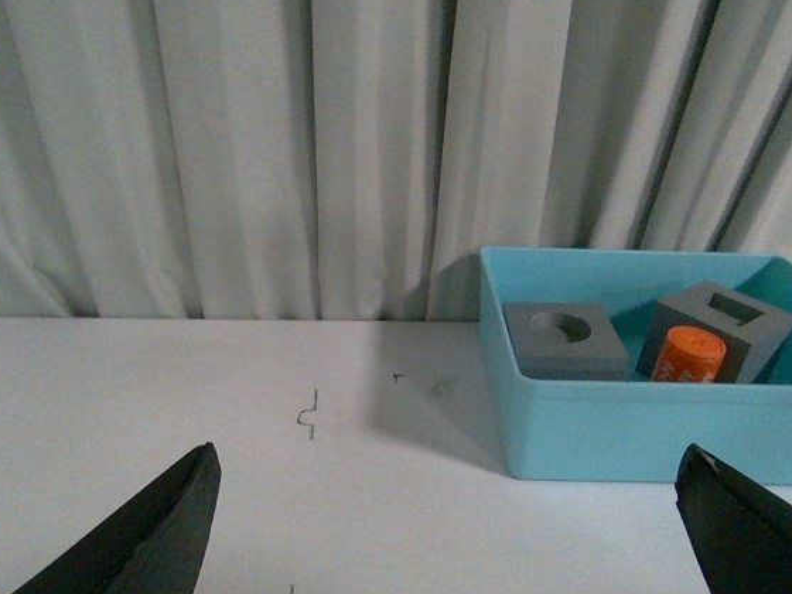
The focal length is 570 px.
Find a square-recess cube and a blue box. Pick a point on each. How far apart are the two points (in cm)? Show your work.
Square-recess cube: at (563, 341), depth ≈ 47.5 cm
Blue box: at (594, 430), depth ≈ 41.3 cm
Gap in the image plane ≈ 6.4 cm
Depth gap = 47.5 - 41.3 = 6.2 cm
Total distance = √(gap in the image plane² + depth gap²) = √(6.4² + 6.2²) = 8.9 cm
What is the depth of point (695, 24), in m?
0.493
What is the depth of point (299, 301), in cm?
64.1
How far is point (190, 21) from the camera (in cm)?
46.9
